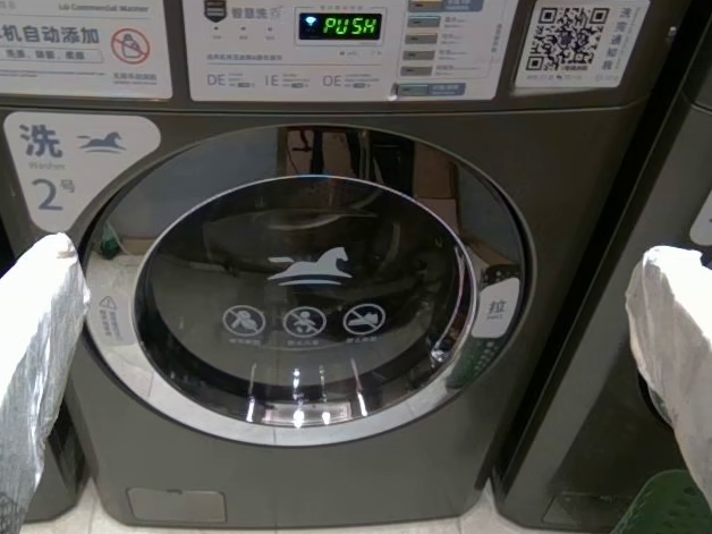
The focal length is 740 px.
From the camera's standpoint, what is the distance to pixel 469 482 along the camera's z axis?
4.048 ft

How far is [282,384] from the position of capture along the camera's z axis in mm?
996

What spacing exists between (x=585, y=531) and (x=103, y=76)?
111.1 cm

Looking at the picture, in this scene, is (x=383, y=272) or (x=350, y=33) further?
(x=383, y=272)

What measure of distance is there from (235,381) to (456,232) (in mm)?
363

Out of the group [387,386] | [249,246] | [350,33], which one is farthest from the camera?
[387,386]

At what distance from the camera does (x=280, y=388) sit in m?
1.00

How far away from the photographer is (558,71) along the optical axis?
0.71 m

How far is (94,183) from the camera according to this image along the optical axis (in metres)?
0.73

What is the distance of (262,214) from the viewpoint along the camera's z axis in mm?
798

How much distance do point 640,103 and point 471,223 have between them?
0.20 m

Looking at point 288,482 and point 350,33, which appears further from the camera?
point 288,482

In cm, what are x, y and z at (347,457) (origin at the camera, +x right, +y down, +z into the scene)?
(-1.3, 28.7, 112.1)

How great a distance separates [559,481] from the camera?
1.21 m

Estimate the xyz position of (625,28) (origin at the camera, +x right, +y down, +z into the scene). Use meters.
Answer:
(0.233, -0.206, 0.686)

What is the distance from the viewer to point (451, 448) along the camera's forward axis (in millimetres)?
1144

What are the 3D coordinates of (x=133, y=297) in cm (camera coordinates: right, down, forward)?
(-25.8, 3.5, 85.1)

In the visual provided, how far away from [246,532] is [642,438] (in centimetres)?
65.6

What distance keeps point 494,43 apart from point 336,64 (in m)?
0.14

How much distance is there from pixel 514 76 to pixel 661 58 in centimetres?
14.2

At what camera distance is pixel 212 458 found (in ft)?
3.58

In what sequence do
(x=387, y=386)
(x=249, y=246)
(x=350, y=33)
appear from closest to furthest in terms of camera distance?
(x=350, y=33), (x=249, y=246), (x=387, y=386)

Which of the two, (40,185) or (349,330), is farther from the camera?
(349,330)
